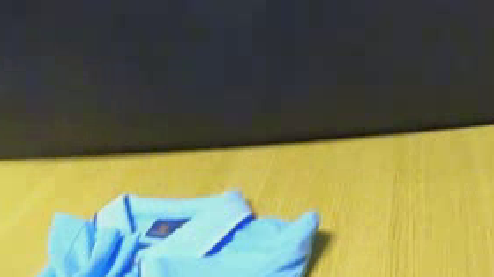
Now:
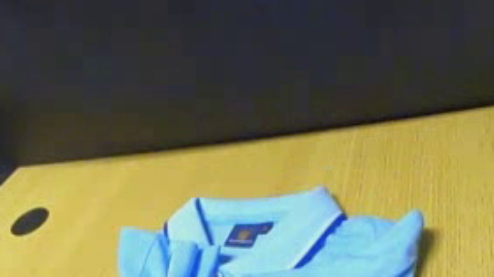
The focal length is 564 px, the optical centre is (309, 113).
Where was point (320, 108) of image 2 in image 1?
[244, 124]
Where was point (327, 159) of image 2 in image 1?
[245, 170]
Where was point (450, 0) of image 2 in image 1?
[367, 33]
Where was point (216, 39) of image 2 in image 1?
[156, 54]
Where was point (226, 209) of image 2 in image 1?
[151, 205]
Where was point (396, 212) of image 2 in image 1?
[297, 214]
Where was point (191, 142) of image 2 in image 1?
[126, 148]
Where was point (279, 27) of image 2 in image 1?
[213, 47]
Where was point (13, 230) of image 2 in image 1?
out of view
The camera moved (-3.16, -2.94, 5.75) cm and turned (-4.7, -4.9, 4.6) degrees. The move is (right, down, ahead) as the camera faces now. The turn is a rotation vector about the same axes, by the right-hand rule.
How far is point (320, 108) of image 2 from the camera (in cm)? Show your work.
In image 1: (244, 124)
Lens distortion: small
With the camera's turn undone = (244, 124) rotated by (4.7, 4.9, -4.6) degrees = (292, 81)
Parallax in x = 292 − 320 = -28 px
Pixels from centre = 292 − 309 = -17 px
Depth = (focal length × move right − pixels from centre × move ahead) / parallax = (564 × (-3.16) − (-17) × 5.75) / (-28) = (-1782.24 − (-97.75)) / (-28) = -1684.49 / (-28) = 60.2 cm
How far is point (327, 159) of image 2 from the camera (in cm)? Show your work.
In image 1: (245, 170)
Lens distortion: too large to triangulate
Estimated depth ≈ 55.9 cm
